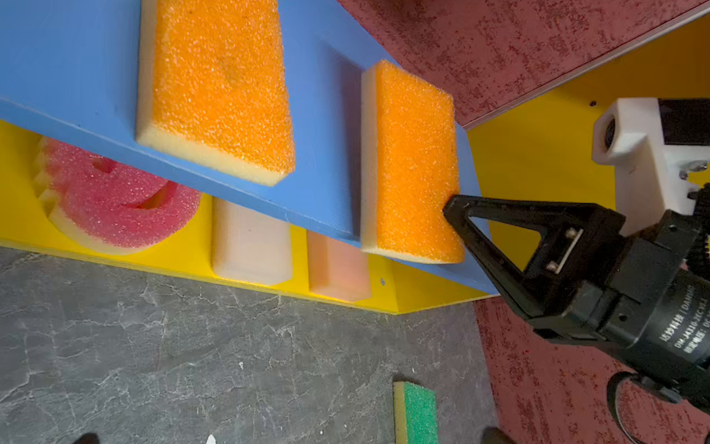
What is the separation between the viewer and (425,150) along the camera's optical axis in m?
0.257

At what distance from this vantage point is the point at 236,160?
160 millimetres

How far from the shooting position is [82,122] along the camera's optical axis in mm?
121

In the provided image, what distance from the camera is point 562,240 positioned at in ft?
0.784

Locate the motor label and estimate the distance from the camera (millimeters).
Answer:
(686, 331), 211 millimeters

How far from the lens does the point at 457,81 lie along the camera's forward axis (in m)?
0.760

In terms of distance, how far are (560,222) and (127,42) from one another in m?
0.240

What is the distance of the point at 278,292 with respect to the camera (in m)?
0.362

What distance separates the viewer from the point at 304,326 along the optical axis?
0.385 m

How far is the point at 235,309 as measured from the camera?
32.0 cm

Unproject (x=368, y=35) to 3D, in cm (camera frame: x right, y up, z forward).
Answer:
(0.9, 15.9, 35.9)

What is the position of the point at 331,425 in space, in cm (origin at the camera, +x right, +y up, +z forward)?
(-2.5, -19.3, 37.5)

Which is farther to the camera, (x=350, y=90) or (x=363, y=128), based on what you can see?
(x=350, y=90)

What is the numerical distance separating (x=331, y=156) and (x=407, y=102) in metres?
0.059

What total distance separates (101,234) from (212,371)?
0.446 feet

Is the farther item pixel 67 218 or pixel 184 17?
pixel 67 218

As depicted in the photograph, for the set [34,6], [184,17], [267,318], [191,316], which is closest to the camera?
[34,6]

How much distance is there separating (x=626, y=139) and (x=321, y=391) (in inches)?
12.08
